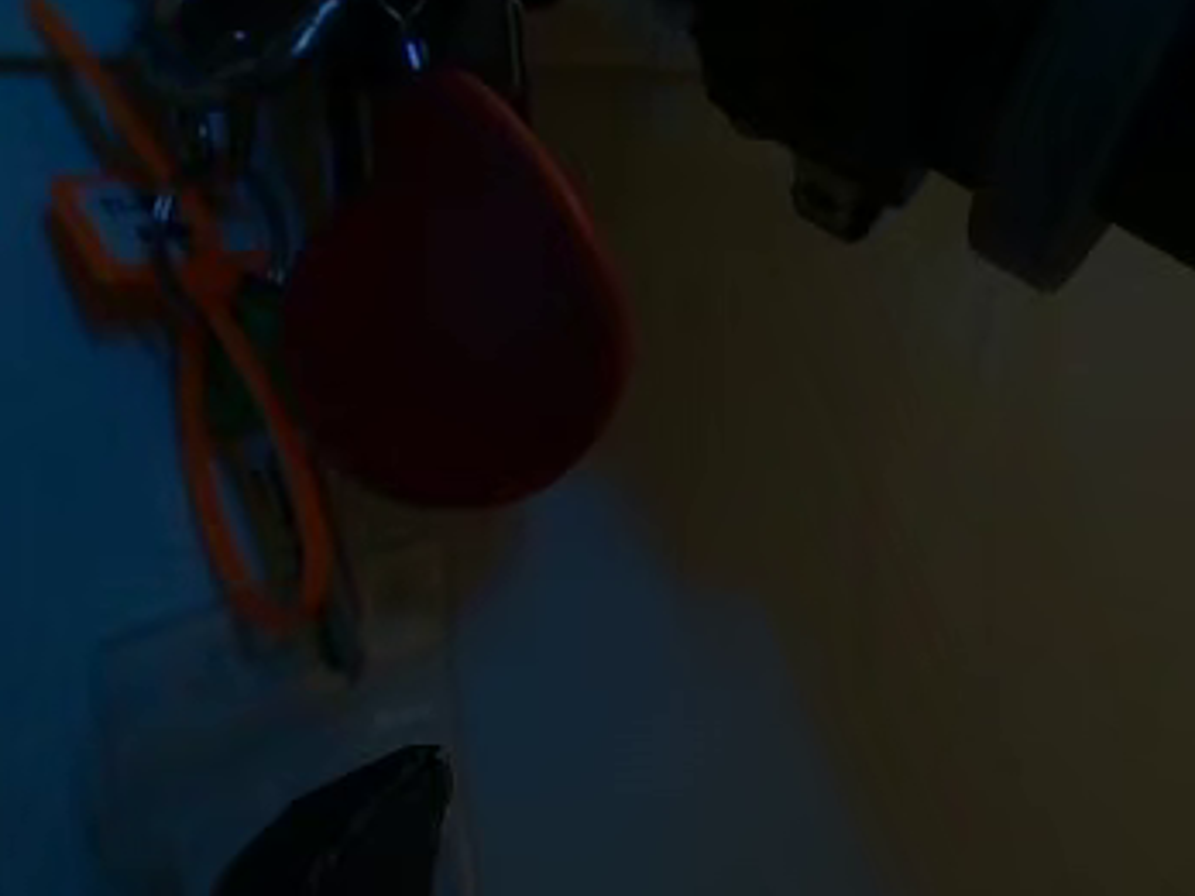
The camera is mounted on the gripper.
the red fob at pixel <448, 296> real width (inches)	1.4
camera depth of the orange strap at pixel <211, 396> (inches)	6.2
camera depth of the red fob at pixel <448, 296> (inches)	5.9
